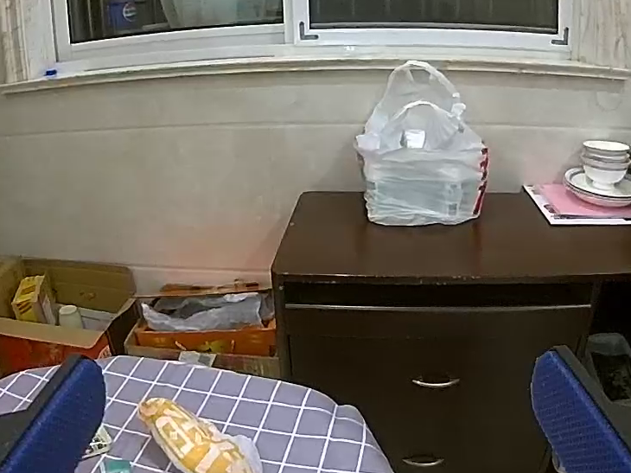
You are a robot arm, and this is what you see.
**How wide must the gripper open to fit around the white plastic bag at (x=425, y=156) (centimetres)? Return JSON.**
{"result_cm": 24.7}

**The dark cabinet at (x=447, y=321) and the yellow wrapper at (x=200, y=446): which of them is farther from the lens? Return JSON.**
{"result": "dark cabinet"}

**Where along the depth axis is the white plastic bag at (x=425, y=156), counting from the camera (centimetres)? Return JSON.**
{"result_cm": 99.4}

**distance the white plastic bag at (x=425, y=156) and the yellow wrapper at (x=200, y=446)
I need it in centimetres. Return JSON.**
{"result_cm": 72.0}

